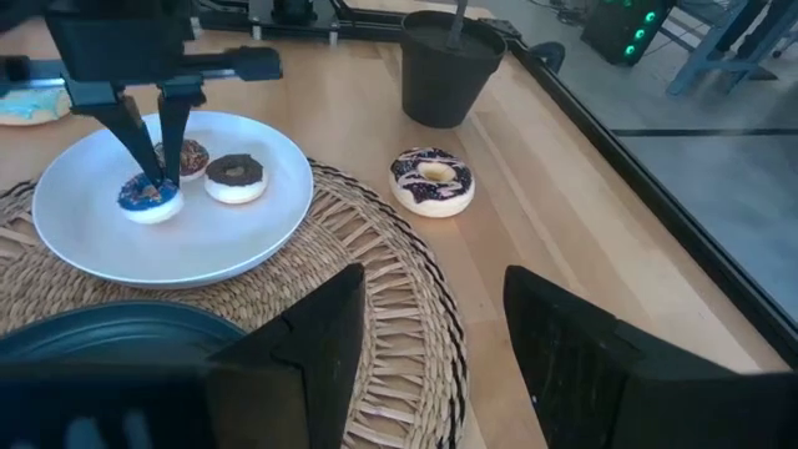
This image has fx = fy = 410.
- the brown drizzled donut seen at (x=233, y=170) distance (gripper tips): 280 mm
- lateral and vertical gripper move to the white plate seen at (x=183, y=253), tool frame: Left by 170 mm and down by 69 mm
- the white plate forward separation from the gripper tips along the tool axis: 176 mm
